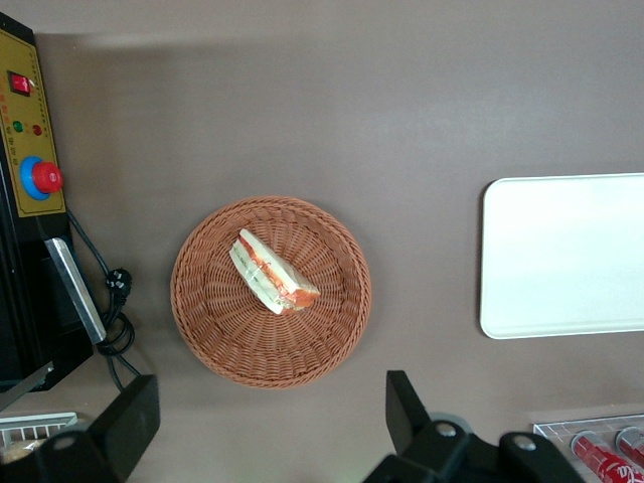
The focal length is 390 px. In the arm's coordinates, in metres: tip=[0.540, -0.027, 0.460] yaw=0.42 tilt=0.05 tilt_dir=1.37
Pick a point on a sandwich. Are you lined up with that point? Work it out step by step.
Sandwich: at (272, 275)
Going straight down, the gripper lands at: (306, 245)
Error right in the picture: about -0.046 m
Error up in the picture: about -0.029 m
Picture right, in the arm's axes = (cos(yaw), sin(yaw)) = (cos(0.42), sin(0.42)) = (0.913, 0.408)
Picture up, in the arm's axes = (-sin(yaw), cos(yaw)) = (-0.408, 0.913)
Move = error right * picture right + error up * picture up = -0.046 * (0.913, 0.408) + (-0.029) * (-0.408, 0.913) = (-0.030, -0.045) m
Target = tip + move = (0.540, -0.027) + (-0.030, -0.045) = (0.510, -0.072) m
Length of the move = sqrt((-0.030)^2 + (-0.045)^2) = 0.054 m
Lined up (within 0.02 m)? 0.054 >= 0.02, so no
